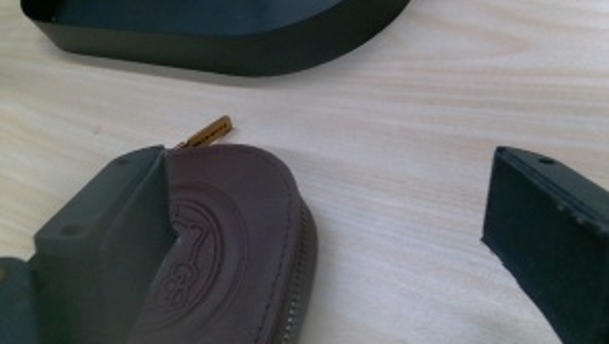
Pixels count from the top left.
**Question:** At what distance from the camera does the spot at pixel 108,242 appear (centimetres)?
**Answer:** ~6.8 cm

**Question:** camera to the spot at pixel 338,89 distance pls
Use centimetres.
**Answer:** ~21.0 cm

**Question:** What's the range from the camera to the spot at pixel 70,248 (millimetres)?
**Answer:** ~63 mm

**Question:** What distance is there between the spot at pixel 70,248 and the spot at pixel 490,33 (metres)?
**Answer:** ~0.195 m

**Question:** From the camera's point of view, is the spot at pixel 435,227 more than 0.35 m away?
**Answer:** no

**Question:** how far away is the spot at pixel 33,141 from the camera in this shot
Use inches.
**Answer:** ~10.2 in

